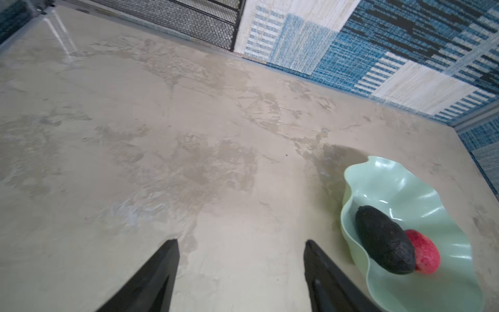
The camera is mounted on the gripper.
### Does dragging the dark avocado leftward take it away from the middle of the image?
no

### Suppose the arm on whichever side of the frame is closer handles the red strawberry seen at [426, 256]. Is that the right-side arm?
yes

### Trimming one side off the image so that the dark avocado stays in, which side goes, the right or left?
left

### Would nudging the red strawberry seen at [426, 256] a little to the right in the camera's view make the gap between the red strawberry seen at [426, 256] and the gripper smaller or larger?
larger

